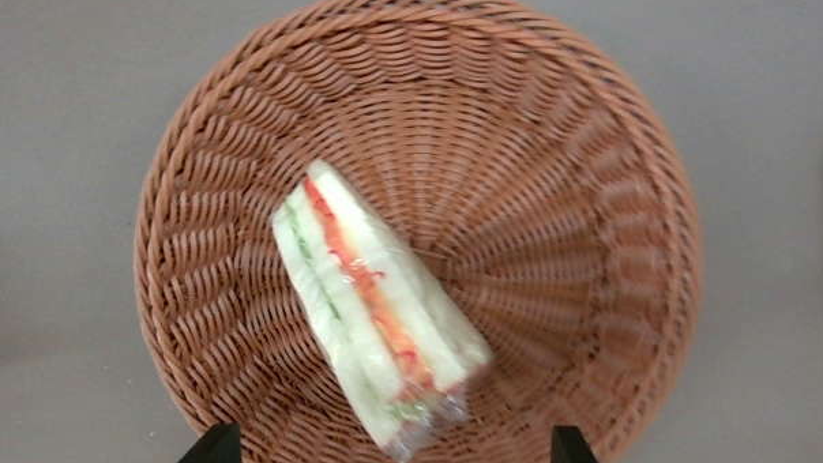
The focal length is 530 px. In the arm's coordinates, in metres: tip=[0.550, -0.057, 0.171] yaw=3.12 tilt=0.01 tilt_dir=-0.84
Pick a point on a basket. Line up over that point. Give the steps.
Basket: pixel (498, 140)
Where the gripper would land: (409, 379)
Error right in the picture ~ 0.046 m
Error up in the picture ~ 0.099 m
Picture right, in the arm's axes = (cos(yaw), sin(yaw)) = (cos(3.12), sin(3.12)) = (-1.000, 0.022)
Picture up, in the arm's axes = (-sin(yaw), cos(yaw)) = (-0.022, -1.000)
Move = error right * picture right + error up * picture up = 0.046 * (-1.000, 0.022) + 0.099 * (-0.022, -1.000) = (-0.048, -0.098) m
Target = tip + move = (0.550, -0.057) + (-0.048, -0.098) = (0.502, -0.155) m
Length of the move = sqrt((-0.048)**2 + (-0.098)**2) = 0.109 m
Lined up already (within 0.02 m)? 0.109 >= 0.02, so no
